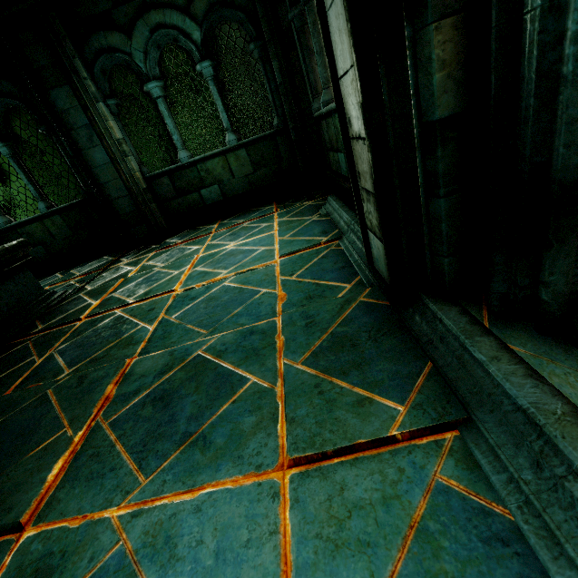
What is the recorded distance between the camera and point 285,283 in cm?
249

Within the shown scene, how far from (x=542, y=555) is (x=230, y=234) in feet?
14.6

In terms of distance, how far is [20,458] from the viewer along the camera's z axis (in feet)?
5.12

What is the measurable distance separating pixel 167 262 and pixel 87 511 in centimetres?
348

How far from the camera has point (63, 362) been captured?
8.15 feet

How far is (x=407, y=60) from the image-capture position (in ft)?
3.50

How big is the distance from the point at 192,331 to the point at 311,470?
153cm

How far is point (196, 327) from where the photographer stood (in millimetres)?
2354

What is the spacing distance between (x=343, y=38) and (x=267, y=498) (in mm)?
1931

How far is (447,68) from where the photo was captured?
3.32 ft

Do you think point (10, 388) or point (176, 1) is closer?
point (10, 388)

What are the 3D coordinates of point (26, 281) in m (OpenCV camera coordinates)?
(-3.62, -0.10, 4.01)

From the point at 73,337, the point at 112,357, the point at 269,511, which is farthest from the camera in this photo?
the point at 73,337

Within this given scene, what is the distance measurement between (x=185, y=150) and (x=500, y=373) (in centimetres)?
584

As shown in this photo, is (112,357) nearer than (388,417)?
No

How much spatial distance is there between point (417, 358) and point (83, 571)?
151 cm

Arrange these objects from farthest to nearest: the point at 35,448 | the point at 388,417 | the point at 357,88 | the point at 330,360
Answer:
1. the point at 35,448
2. the point at 330,360
3. the point at 357,88
4. the point at 388,417

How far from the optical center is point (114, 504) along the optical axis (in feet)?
3.93

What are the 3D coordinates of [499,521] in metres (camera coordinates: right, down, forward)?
(0.58, 0.64, 0.80)

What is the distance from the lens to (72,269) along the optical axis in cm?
601

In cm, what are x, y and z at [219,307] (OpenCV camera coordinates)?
(-61, 16, 254)

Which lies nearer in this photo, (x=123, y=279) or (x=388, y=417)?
(x=388, y=417)

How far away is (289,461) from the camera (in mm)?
1107
